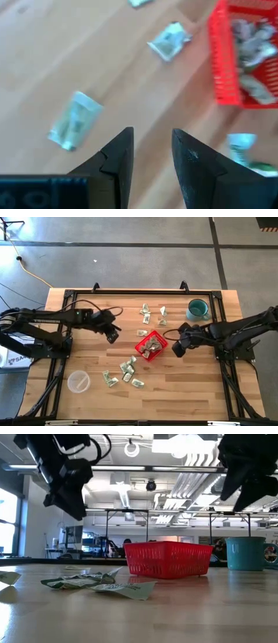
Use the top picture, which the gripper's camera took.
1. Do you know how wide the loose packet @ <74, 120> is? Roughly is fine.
approximately 0.04 m
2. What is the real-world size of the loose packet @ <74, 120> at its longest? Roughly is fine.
approximately 0.06 m
